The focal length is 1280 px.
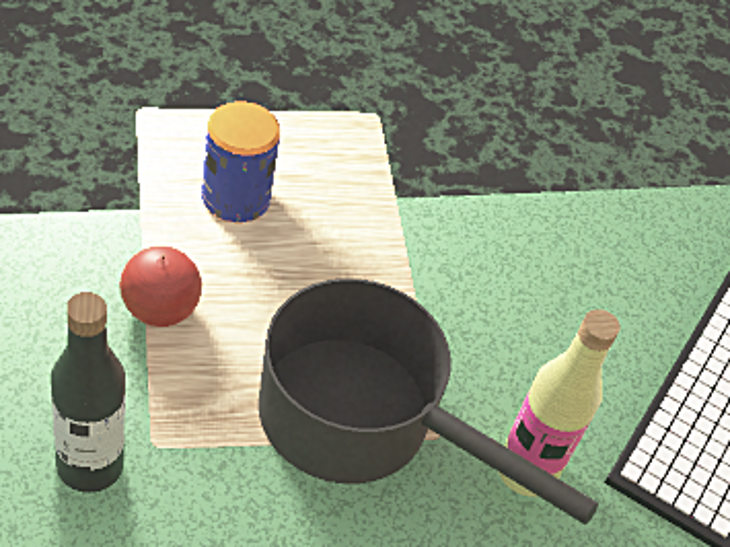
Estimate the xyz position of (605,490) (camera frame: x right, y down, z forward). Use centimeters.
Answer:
(22.9, 20.7, 121.0)

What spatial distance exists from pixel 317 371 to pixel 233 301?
117 millimetres

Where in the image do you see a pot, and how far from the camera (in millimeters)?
(373, 381), 1241 millimeters

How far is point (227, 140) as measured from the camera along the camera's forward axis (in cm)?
126.7

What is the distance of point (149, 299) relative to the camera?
1196 mm

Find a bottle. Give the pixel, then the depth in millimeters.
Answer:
(89, 399), 1012 millimeters

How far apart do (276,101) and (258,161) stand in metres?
1.553

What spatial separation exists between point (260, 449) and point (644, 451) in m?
0.371

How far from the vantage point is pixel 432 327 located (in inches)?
46.79

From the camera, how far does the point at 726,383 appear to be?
129.5 cm

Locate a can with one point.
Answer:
[239,161]

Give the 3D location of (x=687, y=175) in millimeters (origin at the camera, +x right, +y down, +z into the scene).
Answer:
(720, -217, 2867)

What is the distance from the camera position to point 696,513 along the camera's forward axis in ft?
3.903

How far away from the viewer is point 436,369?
1.194 m

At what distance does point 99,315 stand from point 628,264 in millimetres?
659

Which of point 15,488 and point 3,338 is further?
point 3,338

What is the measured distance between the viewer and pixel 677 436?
1.242 metres

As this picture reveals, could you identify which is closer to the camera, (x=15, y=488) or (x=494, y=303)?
(x=15, y=488)

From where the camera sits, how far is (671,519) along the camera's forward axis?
3.911ft
